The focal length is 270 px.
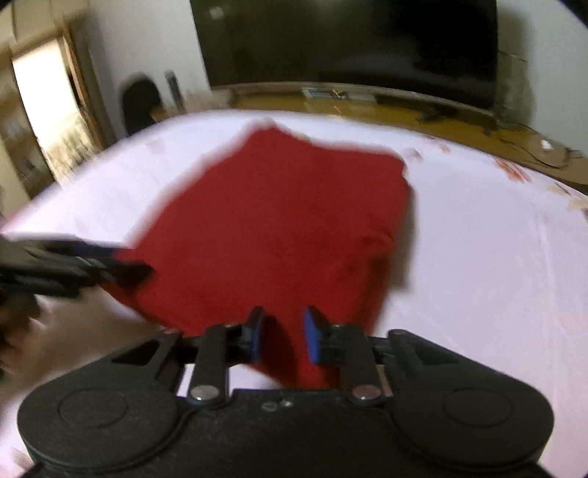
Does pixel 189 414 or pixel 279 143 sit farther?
pixel 279 143

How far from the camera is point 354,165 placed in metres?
0.270

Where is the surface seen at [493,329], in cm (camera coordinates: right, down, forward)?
(15.8, 6.1, 16.3)

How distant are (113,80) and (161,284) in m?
2.880

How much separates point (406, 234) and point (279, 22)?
94.5cm

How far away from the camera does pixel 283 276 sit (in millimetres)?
187

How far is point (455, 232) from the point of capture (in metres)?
0.241

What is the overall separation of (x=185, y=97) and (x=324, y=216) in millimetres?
1831

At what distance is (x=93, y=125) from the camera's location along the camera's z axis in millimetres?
2187

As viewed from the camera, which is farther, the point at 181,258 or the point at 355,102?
the point at 355,102

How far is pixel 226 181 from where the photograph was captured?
0.930 ft

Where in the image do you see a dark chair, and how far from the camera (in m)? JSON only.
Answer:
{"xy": [139, 103], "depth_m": 1.741}

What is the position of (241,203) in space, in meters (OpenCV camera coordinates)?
(-0.045, -0.044, 0.250)

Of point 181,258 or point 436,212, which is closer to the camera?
point 181,258

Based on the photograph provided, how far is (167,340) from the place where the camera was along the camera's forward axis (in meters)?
0.081

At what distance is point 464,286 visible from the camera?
196 millimetres

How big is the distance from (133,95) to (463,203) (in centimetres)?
239.1

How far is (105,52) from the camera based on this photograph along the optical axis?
163.8 cm

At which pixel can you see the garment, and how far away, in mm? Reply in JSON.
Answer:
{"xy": [279, 228], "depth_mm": 218}

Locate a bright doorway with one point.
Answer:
(48, 110)
